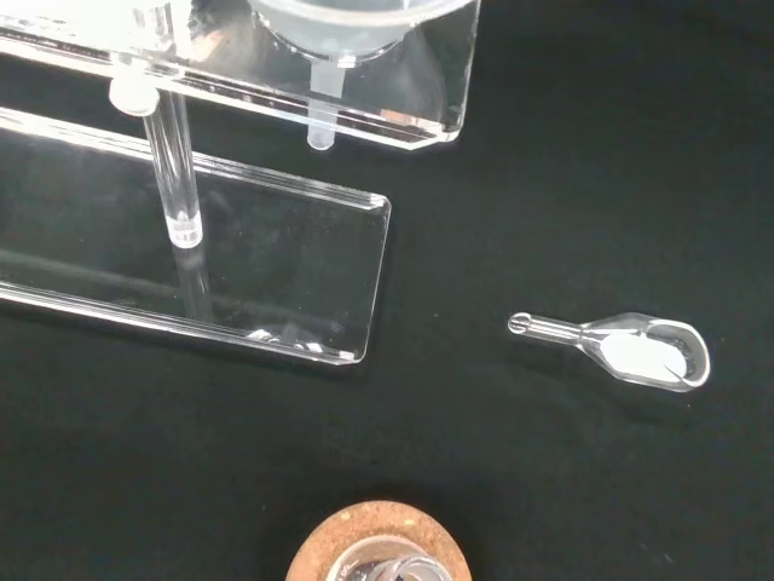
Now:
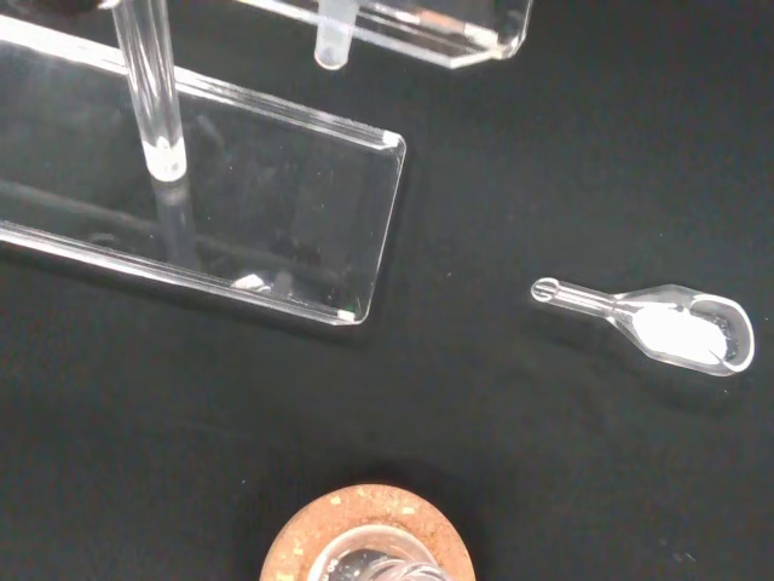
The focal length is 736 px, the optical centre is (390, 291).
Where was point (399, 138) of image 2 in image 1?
[384, 199]
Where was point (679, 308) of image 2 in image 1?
[638, 333]
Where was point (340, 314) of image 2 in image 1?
[341, 354]
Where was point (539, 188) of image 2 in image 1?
[511, 235]
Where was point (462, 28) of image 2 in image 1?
[415, 121]
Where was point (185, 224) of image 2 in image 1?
[202, 285]
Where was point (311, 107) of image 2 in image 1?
[306, 177]
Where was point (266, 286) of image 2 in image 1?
[276, 334]
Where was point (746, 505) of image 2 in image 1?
[714, 506]
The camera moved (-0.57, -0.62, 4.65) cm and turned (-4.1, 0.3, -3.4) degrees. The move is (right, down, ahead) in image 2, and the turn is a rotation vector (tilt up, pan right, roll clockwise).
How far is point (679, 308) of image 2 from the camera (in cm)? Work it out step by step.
Same point in image 1: (638, 333)
Lens distortion: small
Corrected for the turn = (638, 333) rotated by (4.1, -0.3, 3.4) degrees = (632, 295)
Disparity in x = 632 - 679 = -47 px
Pixels from centre = 632 - 390 = 242 px
Depth = (focal length * move right - pixels from centre * move ahead) / disparity = (736 * (-0.57) - 242 * 4.65) / (-47) = (-419.52 - 1125.3) / (-47) = -1544.82 / (-47) = 32.9 cm
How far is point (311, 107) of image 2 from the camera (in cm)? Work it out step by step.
Same point in image 1: (306, 177)
Lens distortion: small
Corrected for the turn = (306, 177) rotated by (4.1, -0.3, 3.4) degrees = (309, 117)
Disparity in y = 117 - 107 = 10 px
Pixels from centre = 117 - 291 = -174 px
Depth = (focal length * move down - pixels from centre * move ahead) / disparity = (736 * (-0.62) - (-174) * 4.65) / 10 = (-456.32 - (-809.1)) / 10 = 352.78 / 10 = 35.3 cm
